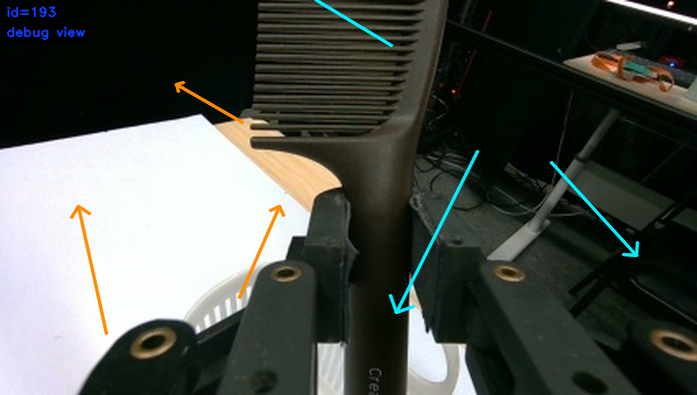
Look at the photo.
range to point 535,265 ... 4.6 ft.
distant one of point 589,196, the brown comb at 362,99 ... Point 589,196.
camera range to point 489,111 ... 5.1 ft.
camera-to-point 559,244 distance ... 5.0 ft.
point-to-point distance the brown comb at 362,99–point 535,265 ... 5.0 ft.
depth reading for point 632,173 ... 4.2 ft.
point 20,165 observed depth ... 1.2 ft.
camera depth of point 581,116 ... 4.6 ft.
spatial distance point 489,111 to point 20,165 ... 5.2 ft.
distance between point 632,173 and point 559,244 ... 1.3 ft.
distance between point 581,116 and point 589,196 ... 1.0 ft.
